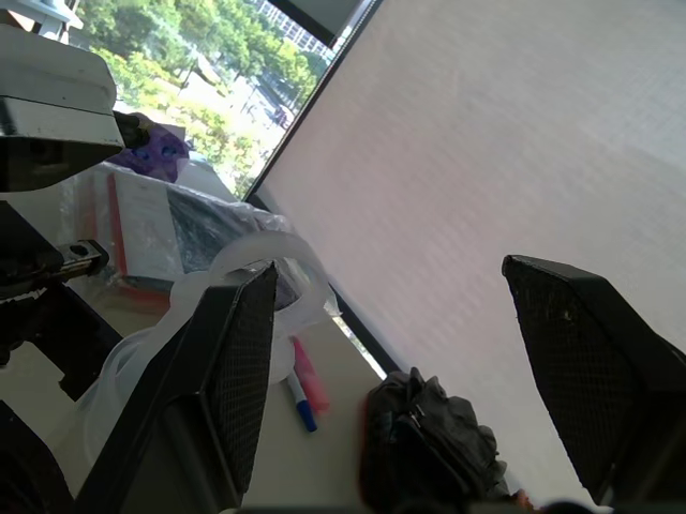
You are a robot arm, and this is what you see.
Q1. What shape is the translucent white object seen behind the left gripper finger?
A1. It is curved, with a rounded loop at its upper end.

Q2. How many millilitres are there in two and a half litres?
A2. There are 2500 millilitres in two and a half litres.

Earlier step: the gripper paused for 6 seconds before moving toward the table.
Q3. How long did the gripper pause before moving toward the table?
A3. The gripper paused for 6 seconds.

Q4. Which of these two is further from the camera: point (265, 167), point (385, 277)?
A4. point (265, 167)

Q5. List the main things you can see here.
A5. Gripper fingers, translucent curved object, blue-capped pen, pink item, crumpled black item, plastic-wrapped package, pale panel, window, trees

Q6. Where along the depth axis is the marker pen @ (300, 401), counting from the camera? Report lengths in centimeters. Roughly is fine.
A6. 43

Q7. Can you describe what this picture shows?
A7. A tilted view from a gripper shows a table with assorted items on it, next to a pale panel and a window overlooking trees.

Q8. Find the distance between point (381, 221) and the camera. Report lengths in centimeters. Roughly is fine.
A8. 77

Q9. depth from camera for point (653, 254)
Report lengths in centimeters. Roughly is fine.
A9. 53

